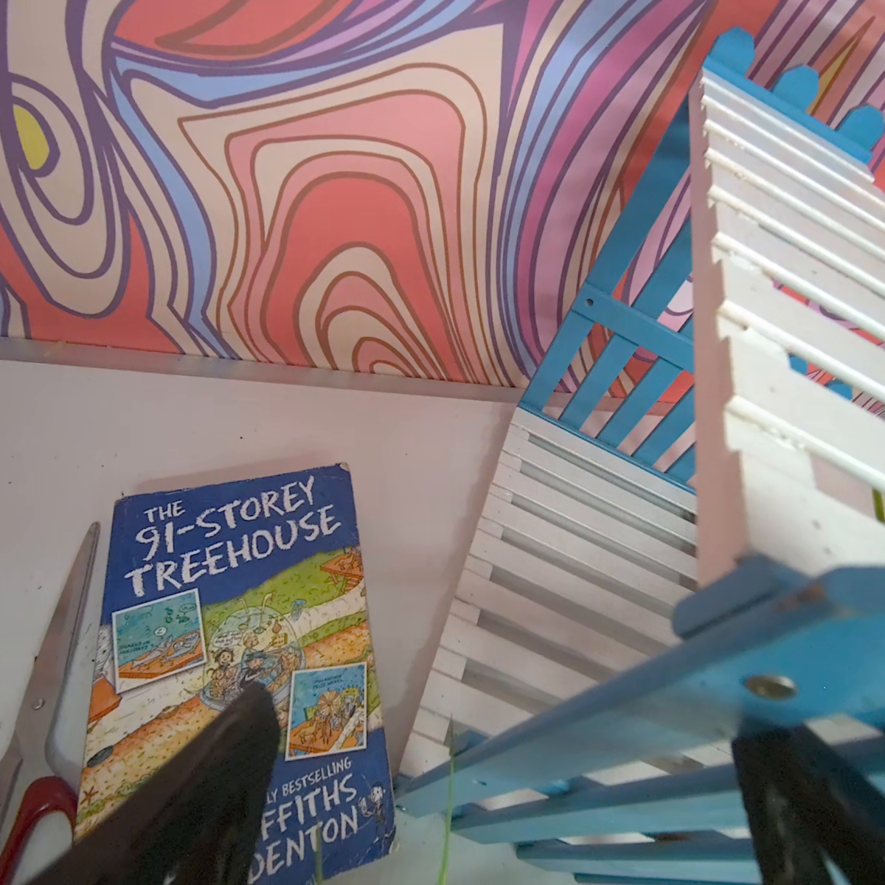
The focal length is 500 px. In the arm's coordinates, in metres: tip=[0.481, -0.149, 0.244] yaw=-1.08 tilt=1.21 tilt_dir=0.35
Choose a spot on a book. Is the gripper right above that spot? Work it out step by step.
Book: at (234, 576)
Going straight down, the gripper lands at: (349, 820)
Error right in the image ≈ -0.084 m
Error up in the image ≈ 0.102 m
Image right, in the arm's axes = (cos(yaw), sin(yaw)) = (cos(-1.08), sin(-1.08)) = (0.471, -0.882)
Image up, in the arm's axes = (-sin(yaw), cos(yaw)) = (0.882, 0.471)
Move = error right * image right + error up * image up = -0.084 * (0.471, -0.882) + 0.102 * (0.882, 0.471) = (0.050, 0.122) m
New position = tip + move = (0.481, -0.149) + (0.050, 0.122) = (0.531, -0.027) m
Distance to move = sqrt(0.050^2 + 0.122^2) = 0.132 m
Lined up (within 0.02 m)? 0.132 >= 0.02, so no
